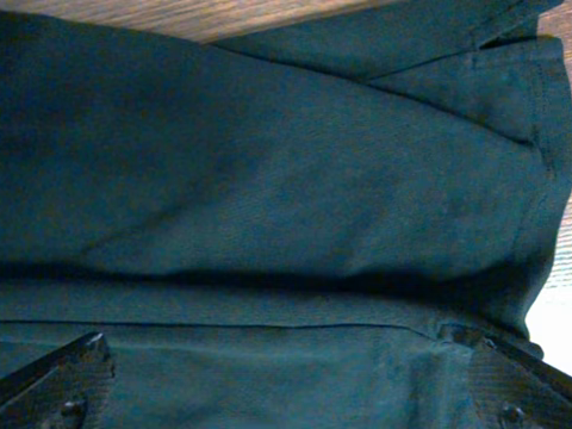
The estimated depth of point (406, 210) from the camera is 8 inches.
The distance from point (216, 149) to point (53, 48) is 4 inches.
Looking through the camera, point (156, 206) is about 8 inches away.
